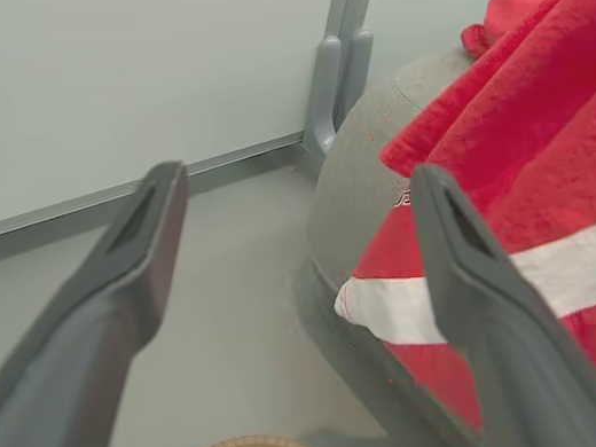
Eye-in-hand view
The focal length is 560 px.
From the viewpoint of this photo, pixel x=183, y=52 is 64 cm away.
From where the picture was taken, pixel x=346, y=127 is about 54 cm away.
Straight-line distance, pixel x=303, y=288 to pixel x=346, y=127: 26 cm.
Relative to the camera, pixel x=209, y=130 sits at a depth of 74 cm.
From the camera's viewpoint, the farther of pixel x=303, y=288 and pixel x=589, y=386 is pixel x=303, y=288.
